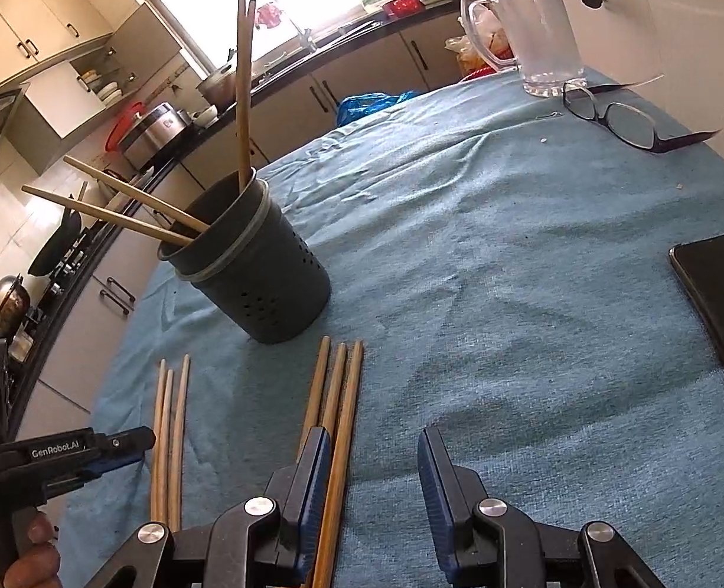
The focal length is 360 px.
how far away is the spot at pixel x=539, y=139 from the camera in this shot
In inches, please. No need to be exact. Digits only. 11
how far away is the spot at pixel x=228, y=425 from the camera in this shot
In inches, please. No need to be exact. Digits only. 9
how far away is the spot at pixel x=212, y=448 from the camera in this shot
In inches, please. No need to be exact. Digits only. 8
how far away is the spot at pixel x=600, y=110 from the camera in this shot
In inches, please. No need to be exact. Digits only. 10
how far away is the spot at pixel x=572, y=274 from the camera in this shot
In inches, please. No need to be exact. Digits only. 7
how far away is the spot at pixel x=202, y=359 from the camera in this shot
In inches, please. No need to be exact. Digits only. 11
